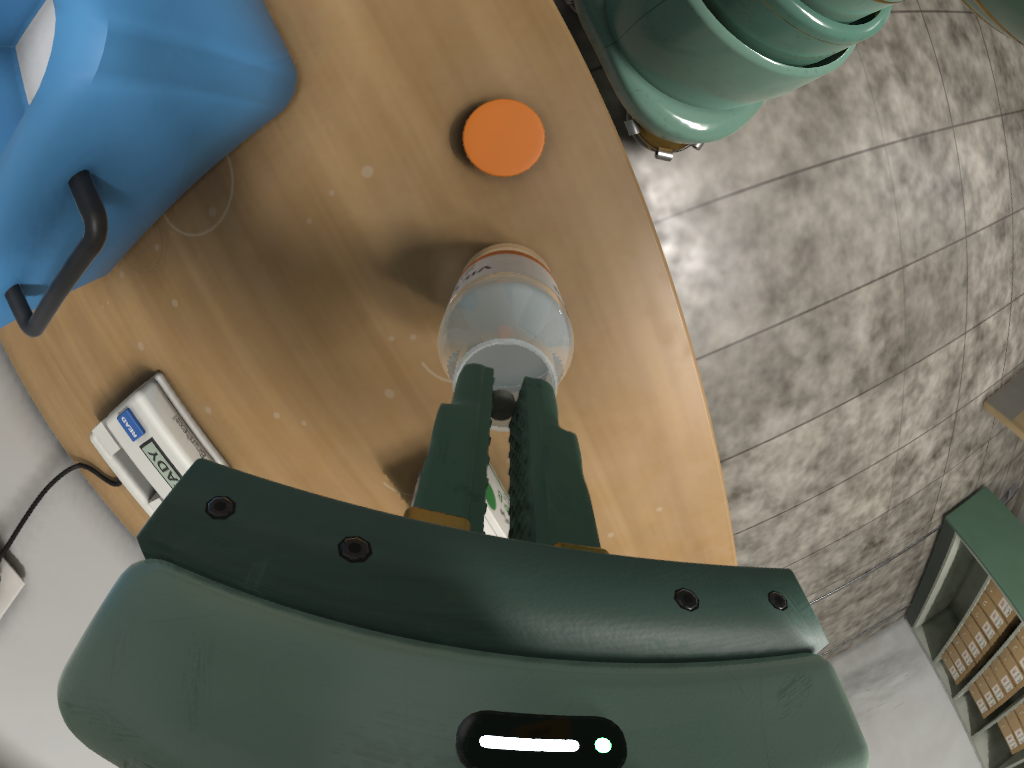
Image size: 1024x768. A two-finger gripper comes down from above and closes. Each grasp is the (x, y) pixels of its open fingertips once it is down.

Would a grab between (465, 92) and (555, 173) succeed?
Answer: Yes

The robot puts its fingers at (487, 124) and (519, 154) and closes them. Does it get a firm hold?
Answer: No

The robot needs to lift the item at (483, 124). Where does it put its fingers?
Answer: [[446, 148], [562, 131]]

